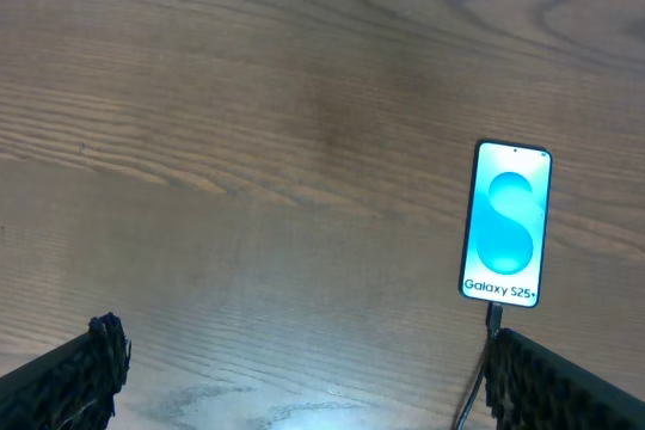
does the gripper need to shift right to line up with the phone
Answer yes or no.
yes

How far must you still advance to be level with the phone (centimeters)?
28 cm

